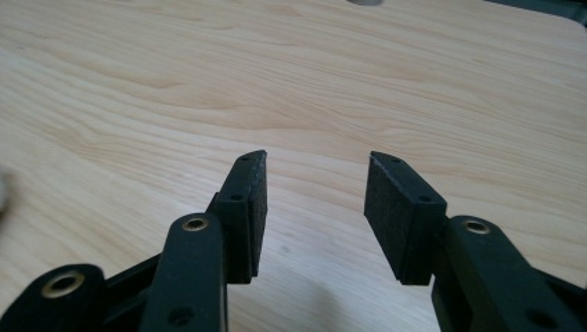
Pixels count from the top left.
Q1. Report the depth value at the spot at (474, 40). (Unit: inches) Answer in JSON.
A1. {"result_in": 11.9}

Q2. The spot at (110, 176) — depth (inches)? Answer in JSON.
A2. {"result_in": 6.3}

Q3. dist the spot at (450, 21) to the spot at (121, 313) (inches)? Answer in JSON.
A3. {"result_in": 15.4}

